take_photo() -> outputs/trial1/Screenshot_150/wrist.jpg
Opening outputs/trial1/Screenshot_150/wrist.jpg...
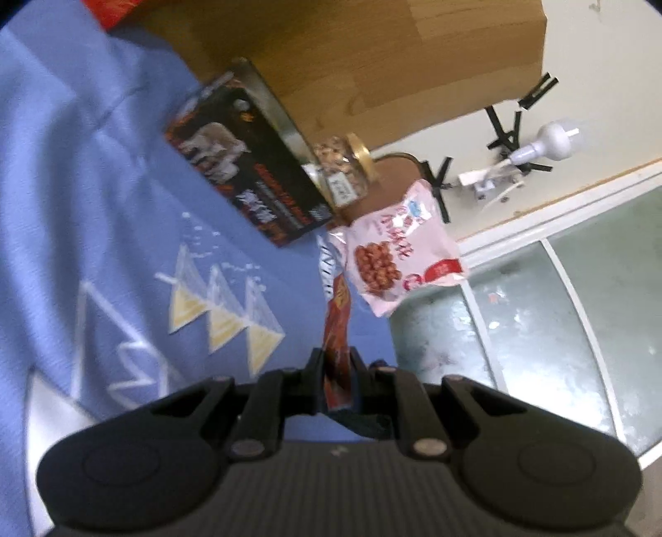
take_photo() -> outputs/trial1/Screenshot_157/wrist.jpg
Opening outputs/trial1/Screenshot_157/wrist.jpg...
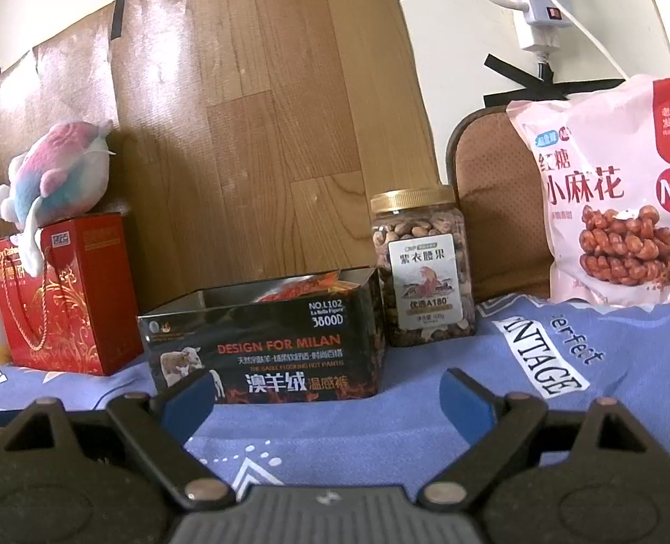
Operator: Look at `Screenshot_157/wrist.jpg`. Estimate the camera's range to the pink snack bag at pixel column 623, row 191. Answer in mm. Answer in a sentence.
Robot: The pink snack bag at pixel column 623, row 191 lies at roughly 307 mm from the camera.
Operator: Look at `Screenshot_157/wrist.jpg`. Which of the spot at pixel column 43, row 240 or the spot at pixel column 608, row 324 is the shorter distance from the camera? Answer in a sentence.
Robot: Between the spot at pixel column 43, row 240 and the spot at pixel column 608, row 324, the lens is nearest to the spot at pixel column 608, row 324.
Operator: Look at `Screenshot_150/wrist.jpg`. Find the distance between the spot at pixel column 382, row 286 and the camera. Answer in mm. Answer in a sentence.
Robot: From the lens, the spot at pixel column 382, row 286 is about 638 mm away.
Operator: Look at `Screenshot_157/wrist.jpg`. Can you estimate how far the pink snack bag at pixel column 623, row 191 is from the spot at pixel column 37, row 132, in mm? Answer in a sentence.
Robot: The segment joining the spot at pixel column 37, row 132 and the pink snack bag at pixel column 623, row 191 has a length of 817 mm.
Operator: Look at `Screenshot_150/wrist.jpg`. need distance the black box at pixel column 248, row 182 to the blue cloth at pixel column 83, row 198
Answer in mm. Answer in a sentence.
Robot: distance from the black box at pixel column 248, row 182 to the blue cloth at pixel column 83, row 198 is roughly 179 mm
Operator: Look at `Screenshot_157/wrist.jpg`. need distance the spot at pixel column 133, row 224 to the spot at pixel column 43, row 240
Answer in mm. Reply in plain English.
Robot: Straight-line distance, the spot at pixel column 133, row 224 to the spot at pixel column 43, row 240: 142 mm.
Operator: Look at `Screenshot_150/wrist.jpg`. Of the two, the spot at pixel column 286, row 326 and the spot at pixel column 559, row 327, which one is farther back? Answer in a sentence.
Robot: Given the spot at pixel column 286, row 326 and the spot at pixel column 559, row 327, the farther one from the lens is the spot at pixel column 559, row 327.
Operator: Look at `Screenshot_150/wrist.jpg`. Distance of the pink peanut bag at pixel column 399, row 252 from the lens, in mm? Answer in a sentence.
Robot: The distance between the camera and the pink peanut bag at pixel column 399, row 252 comes out to 600 mm.
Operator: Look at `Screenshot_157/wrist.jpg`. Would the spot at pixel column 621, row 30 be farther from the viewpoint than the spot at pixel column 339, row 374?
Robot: yes
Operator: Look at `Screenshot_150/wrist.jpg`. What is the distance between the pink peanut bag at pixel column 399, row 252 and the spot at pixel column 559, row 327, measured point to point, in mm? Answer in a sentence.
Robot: distance from the pink peanut bag at pixel column 399, row 252 to the spot at pixel column 559, row 327 is roughly 477 mm
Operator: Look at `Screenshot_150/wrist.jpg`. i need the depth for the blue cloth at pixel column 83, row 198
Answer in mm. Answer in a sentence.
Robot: The camera is separated from the blue cloth at pixel column 83, row 198 by 127 mm.
